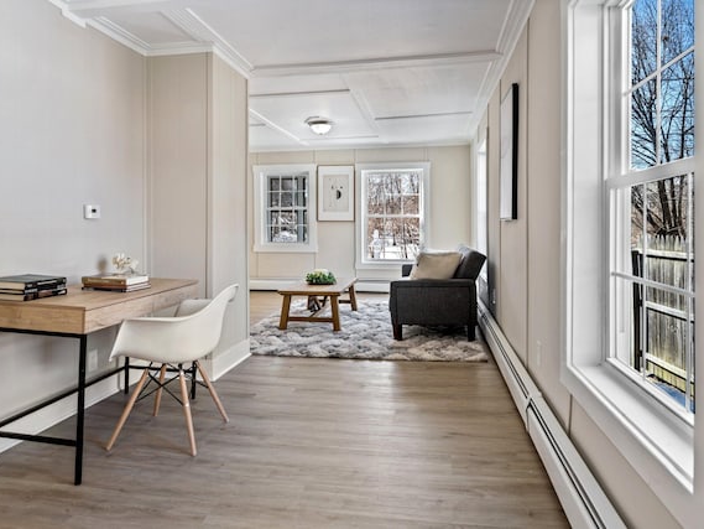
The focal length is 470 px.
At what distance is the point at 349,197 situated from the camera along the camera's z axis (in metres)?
7.96

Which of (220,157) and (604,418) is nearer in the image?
(604,418)

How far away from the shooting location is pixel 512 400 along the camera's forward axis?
2993mm

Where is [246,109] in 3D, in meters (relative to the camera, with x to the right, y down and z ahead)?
(-0.88, -1.29, 3.96)

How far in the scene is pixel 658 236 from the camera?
148cm

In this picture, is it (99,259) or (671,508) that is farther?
(99,259)

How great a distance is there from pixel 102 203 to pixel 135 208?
35 cm

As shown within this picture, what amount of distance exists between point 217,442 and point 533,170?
2.22 m

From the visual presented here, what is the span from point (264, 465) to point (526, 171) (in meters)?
2.16

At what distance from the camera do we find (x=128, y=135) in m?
3.27

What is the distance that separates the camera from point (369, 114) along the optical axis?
5.65 metres

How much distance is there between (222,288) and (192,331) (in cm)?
125

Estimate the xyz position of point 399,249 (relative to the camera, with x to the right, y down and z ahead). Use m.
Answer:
(0.79, -0.25, 7.95)

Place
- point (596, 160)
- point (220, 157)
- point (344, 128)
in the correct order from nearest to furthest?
point (596, 160), point (220, 157), point (344, 128)

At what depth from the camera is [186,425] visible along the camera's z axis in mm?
2629

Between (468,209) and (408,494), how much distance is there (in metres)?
6.17

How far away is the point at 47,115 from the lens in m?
2.58

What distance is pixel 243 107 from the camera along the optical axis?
3.90m

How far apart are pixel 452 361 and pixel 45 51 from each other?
345 centimetres

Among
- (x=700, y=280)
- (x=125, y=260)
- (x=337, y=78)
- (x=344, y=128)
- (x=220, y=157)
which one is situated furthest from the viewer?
(x=344, y=128)

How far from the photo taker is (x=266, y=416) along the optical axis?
275cm

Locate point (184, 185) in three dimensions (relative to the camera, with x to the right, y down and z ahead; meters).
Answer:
(-1.22, -0.58, 3.45)
